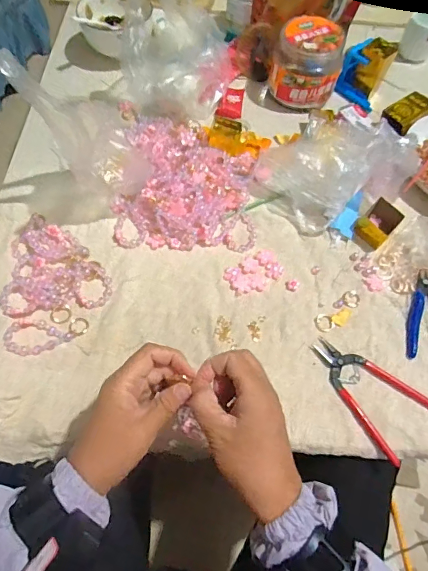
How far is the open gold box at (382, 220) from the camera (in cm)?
55.5
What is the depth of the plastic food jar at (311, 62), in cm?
64.1
